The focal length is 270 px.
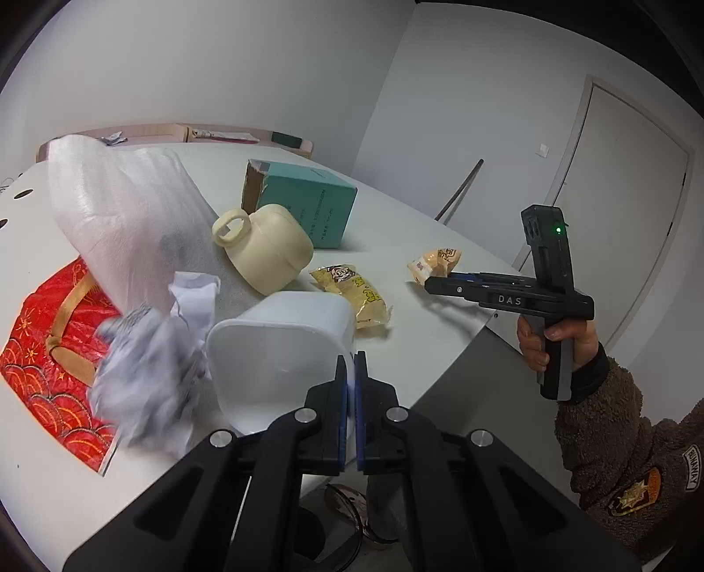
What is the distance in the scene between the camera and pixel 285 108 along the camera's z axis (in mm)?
1663

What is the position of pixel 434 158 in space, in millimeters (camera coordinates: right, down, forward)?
(623, -1036, 1866)

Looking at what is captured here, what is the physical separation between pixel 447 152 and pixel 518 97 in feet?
2.445

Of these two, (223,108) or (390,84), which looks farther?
(390,84)

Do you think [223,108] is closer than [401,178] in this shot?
Yes

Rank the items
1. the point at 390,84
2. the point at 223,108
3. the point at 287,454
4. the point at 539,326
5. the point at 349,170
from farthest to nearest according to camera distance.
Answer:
the point at 349,170 > the point at 390,84 > the point at 223,108 > the point at 539,326 > the point at 287,454

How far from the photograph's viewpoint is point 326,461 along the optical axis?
6.4 centimetres

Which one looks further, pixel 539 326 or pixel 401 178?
pixel 401 178

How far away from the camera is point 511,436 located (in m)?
1.088

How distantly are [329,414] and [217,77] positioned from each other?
1975 millimetres

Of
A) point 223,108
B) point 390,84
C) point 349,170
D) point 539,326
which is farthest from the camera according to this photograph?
point 349,170

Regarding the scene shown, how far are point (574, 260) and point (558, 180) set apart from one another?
53.2 centimetres

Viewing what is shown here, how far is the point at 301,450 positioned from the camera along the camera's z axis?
67 millimetres

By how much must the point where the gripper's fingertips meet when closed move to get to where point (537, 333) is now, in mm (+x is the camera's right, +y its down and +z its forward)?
(181, 6, 90)

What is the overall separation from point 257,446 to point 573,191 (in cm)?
199.4

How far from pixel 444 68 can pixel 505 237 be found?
1.475 meters

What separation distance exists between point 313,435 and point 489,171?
6.612 ft

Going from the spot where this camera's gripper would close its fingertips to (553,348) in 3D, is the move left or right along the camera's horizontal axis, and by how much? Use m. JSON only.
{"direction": "right", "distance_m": 0.189}

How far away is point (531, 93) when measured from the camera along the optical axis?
1.205 m

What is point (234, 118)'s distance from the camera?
4.760 ft

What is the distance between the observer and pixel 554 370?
7.95 inches

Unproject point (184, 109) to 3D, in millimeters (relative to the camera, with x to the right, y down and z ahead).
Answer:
(-1051, -1132, 1160)

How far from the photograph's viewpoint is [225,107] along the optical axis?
135.0cm

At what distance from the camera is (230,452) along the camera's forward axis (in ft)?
0.199

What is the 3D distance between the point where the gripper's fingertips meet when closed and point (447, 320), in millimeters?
159

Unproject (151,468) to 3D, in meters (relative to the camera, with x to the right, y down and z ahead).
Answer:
(-0.086, 0.075, 0.073)

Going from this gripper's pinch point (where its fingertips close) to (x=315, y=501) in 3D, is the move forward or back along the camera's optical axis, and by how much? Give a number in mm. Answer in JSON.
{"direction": "forward", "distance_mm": 469}
